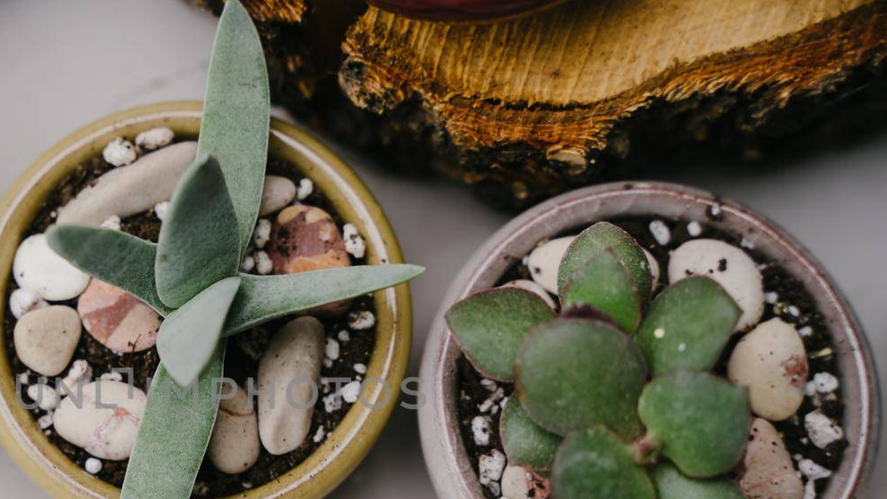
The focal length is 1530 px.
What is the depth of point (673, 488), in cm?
29.3
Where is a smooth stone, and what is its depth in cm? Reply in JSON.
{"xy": [131, 186], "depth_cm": 35.9}
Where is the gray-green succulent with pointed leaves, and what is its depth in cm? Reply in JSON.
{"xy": [201, 293], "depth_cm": 32.5}
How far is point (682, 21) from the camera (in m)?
0.345
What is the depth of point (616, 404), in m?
0.288
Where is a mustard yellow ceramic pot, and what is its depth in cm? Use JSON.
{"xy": [101, 491], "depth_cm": 35.2}
